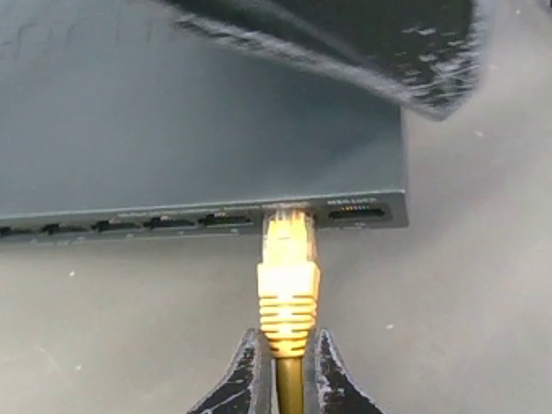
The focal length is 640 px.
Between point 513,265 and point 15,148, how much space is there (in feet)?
0.480

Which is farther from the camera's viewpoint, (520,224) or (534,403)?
(520,224)

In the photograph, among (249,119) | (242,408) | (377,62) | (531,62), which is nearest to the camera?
(242,408)

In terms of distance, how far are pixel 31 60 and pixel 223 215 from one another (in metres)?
0.071

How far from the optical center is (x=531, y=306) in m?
0.186

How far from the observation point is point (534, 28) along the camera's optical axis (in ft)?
0.764

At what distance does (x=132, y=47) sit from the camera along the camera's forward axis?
0.169 meters

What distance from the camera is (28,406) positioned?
0.574 feet

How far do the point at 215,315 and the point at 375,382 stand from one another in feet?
0.165

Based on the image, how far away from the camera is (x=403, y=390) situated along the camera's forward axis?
0.175m

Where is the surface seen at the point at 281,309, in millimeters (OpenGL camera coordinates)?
(1, -22, -135)

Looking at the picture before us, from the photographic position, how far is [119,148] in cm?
15.9

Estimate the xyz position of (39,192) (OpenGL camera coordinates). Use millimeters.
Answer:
(-59, 3, -164)

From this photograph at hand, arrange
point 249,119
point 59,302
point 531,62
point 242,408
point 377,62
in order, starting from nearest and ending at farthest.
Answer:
1. point 242,408
2. point 377,62
3. point 249,119
4. point 59,302
5. point 531,62

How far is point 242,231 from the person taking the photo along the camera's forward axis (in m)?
0.168

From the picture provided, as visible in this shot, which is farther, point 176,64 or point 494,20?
point 494,20

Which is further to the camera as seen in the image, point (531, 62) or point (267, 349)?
point (531, 62)

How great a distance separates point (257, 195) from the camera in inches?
5.74

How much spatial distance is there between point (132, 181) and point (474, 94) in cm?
12.6

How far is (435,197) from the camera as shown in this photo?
0.663ft

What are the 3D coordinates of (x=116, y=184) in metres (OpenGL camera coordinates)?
(-0.038, 0.005, -0.156)

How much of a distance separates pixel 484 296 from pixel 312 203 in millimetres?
74

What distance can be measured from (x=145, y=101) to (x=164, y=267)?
5.4 centimetres
